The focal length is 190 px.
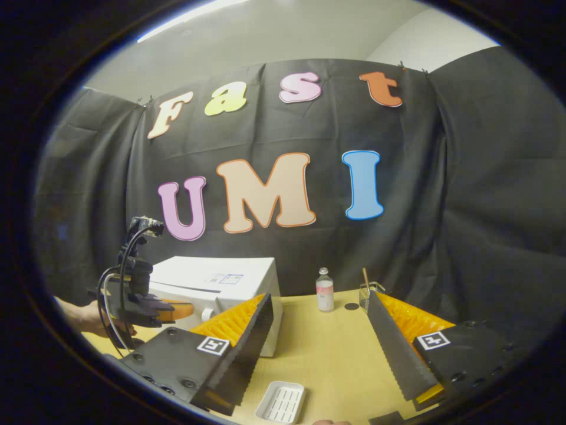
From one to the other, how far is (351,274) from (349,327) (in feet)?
0.950

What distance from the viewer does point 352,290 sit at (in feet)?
2.300

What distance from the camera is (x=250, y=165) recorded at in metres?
0.726

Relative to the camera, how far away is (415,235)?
2.218ft

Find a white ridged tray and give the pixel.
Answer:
(280,401)

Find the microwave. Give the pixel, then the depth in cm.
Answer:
(221, 277), 45.2 cm

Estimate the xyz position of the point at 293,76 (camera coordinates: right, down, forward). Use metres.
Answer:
(0.010, -0.796, 0.733)

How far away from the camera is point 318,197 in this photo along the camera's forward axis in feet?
2.335

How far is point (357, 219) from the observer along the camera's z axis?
0.705 metres

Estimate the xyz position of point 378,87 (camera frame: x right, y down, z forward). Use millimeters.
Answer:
(431, -727, 653)

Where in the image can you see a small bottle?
[325, 289]

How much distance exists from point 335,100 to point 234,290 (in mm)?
898

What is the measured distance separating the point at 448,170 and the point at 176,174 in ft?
3.973

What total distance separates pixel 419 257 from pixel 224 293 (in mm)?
819

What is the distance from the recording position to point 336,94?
694mm

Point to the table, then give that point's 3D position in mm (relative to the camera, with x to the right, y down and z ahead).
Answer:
[328,354], at (94, 424, 351)

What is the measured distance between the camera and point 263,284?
0.436 m

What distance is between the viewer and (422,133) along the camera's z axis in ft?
1.966

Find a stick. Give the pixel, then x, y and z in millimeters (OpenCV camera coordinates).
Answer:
(365, 275), at (293, 263, 607)
